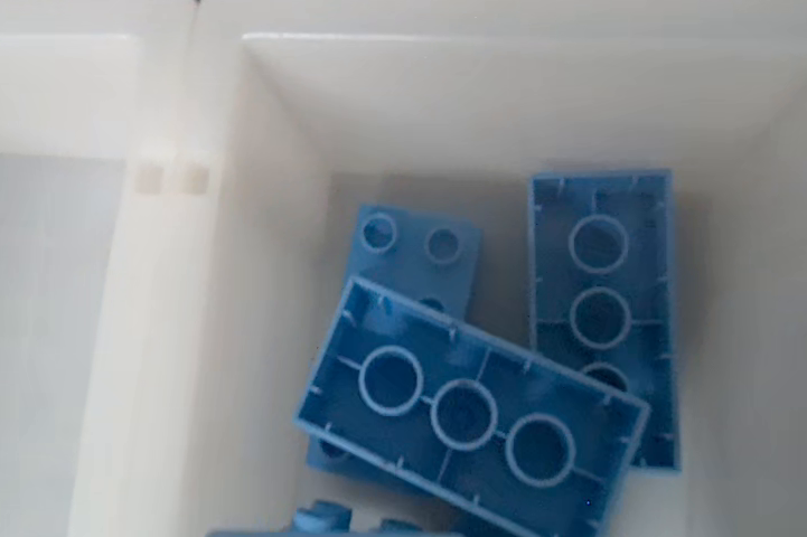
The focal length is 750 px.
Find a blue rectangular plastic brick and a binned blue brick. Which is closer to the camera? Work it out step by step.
Blue rectangular plastic brick: at (597, 218), depth ≈ 17.3 cm
Binned blue brick: at (493, 427), depth ≈ 14.8 cm
Comparison: 14.8 < 17.3
Closer to the camera: binned blue brick
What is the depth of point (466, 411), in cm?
15.3
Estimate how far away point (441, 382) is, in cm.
15.6
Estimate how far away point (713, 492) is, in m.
0.168
